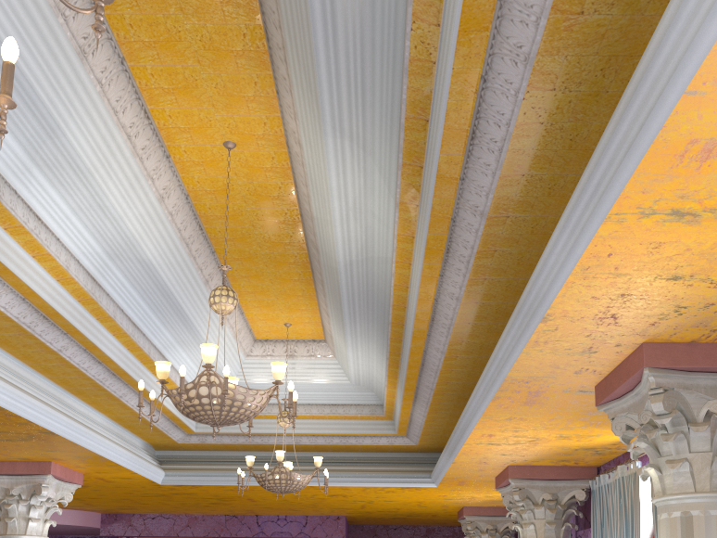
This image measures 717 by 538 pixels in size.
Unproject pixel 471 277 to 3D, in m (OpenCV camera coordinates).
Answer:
(0.74, 0.06, 5.35)

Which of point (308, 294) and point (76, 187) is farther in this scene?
point (308, 294)

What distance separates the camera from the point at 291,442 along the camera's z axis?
11.0 meters

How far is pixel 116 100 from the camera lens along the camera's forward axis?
17.8ft

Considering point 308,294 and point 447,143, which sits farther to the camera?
point 308,294

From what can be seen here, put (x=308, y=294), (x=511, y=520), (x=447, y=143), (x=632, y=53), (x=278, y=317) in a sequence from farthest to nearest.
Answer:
1. (x=511, y=520)
2. (x=278, y=317)
3. (x=308, y=294)
4. (x=447, y=143)
5. (x=632, y=53)

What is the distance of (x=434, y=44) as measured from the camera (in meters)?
3.75

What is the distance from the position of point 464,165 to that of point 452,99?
54 centimetres

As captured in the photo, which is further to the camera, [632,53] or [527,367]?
[527,367]

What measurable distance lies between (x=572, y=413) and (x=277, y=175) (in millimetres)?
3046

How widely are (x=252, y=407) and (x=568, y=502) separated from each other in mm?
5358

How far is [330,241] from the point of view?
6.61m

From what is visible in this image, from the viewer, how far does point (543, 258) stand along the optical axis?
13.1 feet

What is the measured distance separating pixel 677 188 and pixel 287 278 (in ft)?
18.8

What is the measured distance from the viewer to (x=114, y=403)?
8.79 m

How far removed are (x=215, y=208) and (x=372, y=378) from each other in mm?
3793

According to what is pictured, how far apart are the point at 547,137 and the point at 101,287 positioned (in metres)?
4.36

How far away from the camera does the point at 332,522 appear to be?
15.4 m

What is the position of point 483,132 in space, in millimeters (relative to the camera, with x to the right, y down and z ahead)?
(574, -604, 3920)

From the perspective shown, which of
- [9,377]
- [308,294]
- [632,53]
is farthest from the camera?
[308,294]

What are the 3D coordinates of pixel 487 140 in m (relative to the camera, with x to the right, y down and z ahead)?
(0.60, -0.57, 3.95)

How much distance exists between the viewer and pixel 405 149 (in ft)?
15.0

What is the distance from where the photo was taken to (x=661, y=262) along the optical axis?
368 centimetres
